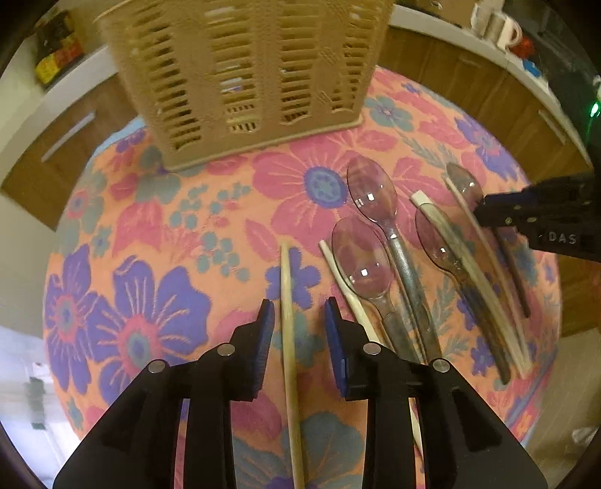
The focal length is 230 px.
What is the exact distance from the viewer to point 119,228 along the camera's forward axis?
0.144 meters

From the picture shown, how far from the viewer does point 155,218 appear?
14.8cm

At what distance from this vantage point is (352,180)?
0.546 ft

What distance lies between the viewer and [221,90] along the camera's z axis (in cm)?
11.7

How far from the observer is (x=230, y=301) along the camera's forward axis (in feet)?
0.428

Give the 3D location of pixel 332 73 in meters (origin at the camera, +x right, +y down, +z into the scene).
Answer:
(0.024, -0.129, 0.132)

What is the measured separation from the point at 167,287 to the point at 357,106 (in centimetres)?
21.0

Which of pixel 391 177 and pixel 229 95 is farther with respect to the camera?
pixel 391 177

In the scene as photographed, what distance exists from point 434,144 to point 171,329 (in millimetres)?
280

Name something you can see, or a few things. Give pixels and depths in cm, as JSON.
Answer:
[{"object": "pale chopstick", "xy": [287, 301], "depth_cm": 13.0}, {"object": "beige slatted utensil basket", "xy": [244, 71], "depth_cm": 11.0}, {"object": "flowered cloth", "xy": [150, 263], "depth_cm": 13.6}]

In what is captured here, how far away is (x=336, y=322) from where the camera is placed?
0.092 meters

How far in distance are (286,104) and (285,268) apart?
0.390ft

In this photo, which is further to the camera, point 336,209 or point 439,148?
point 439,148

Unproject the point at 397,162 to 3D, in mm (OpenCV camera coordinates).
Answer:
(84, -76, 178)

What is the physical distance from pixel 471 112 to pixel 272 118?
949 millimetres

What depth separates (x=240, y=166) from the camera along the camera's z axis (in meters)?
0.167

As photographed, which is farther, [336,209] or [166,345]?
[336,209]

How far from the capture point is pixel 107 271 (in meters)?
0.130
